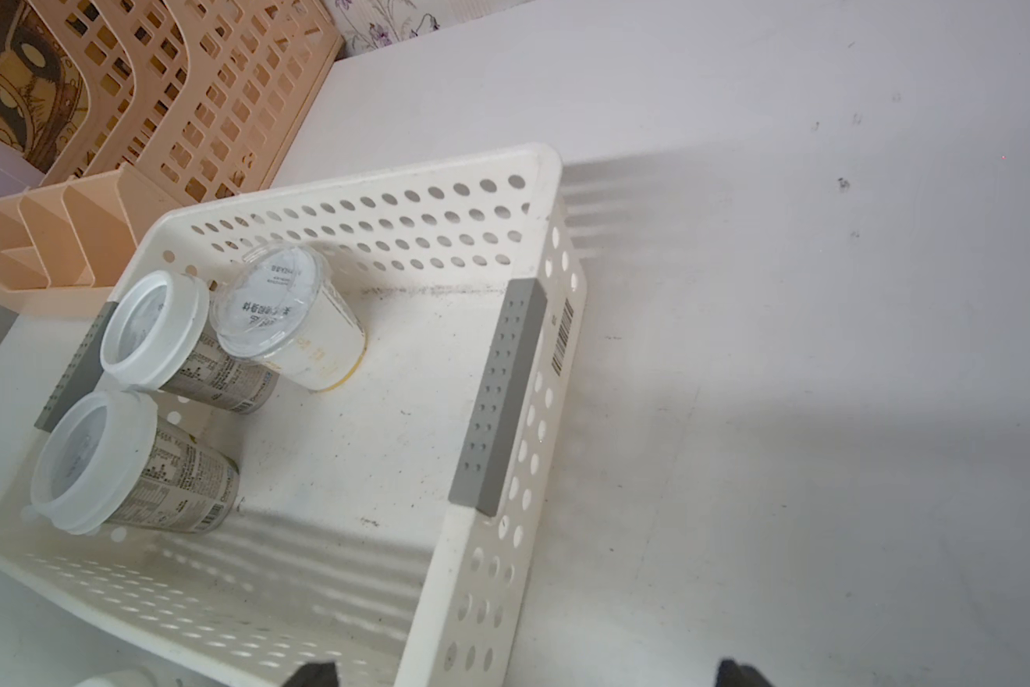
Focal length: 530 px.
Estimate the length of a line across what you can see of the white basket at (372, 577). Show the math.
Real size ≈ 21.8 cm
Edges: (210, 676), (440, 162)
Size in pixels = √((440 - 210)² + (676 - 162)²) = 563 px
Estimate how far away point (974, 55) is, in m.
0.25
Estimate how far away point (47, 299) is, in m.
0.51
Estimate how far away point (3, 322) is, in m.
0.61
